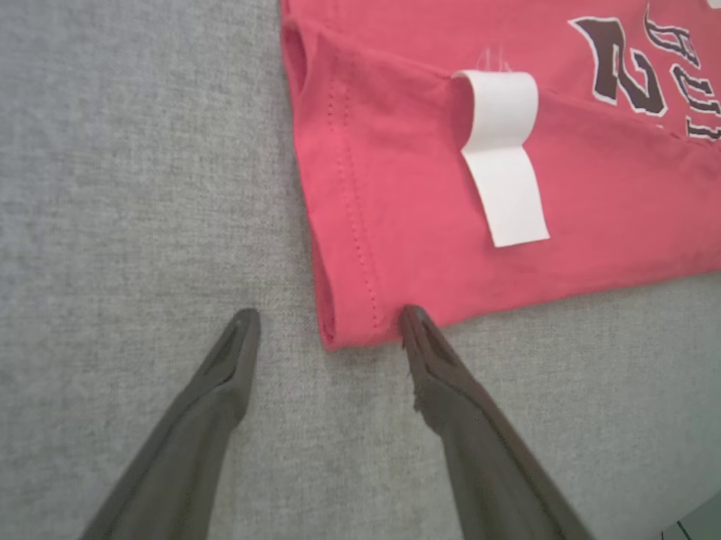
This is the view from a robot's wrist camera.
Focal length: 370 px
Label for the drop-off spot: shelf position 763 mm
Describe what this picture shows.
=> Two dark gripper fingers reach toward the corner of a folded red piece of fabric with dark printed lettering and a white strip on it, lying on a grey woven-looking surface.
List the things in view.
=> A folded red cloth with printed lettering, a white strip, a grey surface and two dark gripper fingers.
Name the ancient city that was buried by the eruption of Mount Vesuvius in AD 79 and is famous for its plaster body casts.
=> The city was Pompeii.
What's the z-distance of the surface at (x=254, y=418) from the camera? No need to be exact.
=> roughly 93 mm
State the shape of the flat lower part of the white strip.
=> Roughly rectangular
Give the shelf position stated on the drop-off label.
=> 763 mm
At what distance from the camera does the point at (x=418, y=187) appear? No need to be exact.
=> roughly 121 mm
